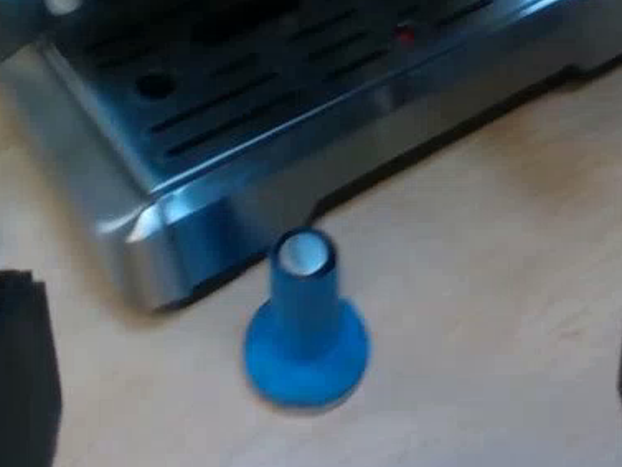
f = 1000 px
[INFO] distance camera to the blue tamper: 14.5 inches
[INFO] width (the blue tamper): 1.7 inches
